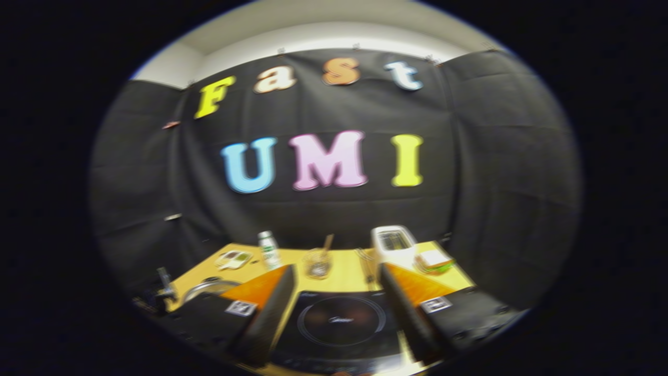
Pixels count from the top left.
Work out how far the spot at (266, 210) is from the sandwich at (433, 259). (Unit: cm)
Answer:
88
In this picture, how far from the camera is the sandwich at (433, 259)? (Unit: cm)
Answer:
51
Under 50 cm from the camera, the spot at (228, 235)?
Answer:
No
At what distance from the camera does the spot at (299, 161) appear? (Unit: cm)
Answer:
85
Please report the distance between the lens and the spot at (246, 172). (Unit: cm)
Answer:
84
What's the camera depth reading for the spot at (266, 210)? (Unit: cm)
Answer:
90
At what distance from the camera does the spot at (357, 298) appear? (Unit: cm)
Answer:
39
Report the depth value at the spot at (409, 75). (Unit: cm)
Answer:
74
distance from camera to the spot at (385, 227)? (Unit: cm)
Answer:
65
